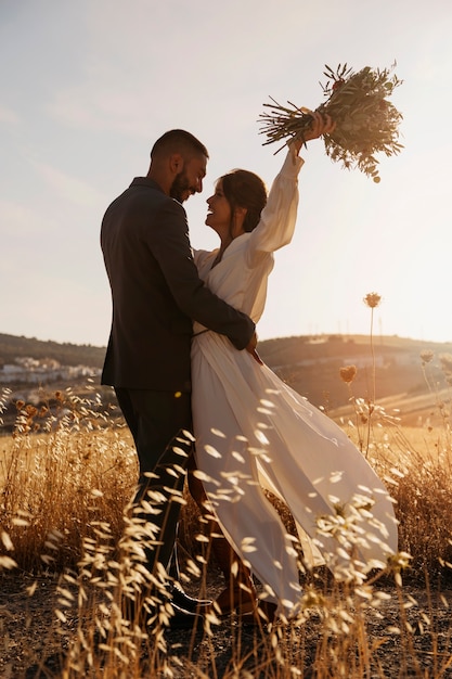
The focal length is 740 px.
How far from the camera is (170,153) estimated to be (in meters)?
3.67

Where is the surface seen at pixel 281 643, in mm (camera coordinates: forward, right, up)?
(3156, 235, -1294)

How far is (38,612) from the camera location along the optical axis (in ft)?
12.4

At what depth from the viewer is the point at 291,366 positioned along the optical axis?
162 feet

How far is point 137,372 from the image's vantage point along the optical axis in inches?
135

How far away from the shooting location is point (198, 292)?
326cm

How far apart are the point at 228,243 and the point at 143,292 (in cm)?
54

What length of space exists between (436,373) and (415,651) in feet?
161

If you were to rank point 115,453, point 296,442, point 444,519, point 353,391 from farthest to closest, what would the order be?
1. point 353,391
2. point 115,453
3. point 444,519
4. point 296,442

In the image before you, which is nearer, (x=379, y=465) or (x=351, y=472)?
(x=351, y=472)

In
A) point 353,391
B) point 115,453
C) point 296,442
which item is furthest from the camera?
point 353,391

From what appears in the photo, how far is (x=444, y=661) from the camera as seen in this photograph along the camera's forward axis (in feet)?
9.35

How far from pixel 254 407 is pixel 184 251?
783mm

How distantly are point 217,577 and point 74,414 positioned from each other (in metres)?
1.73

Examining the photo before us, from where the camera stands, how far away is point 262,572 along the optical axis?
3.29m

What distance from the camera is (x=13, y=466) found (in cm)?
531

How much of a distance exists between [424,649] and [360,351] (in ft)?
173

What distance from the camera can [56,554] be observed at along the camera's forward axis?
4.75 metres

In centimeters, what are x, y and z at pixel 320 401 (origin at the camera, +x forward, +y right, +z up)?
(3869, 492, -325)

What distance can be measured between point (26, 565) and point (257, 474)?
6.62 ft

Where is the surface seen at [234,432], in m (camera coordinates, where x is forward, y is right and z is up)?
(3.43, 0.04, -0.43)

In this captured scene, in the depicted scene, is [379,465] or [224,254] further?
[379,465]
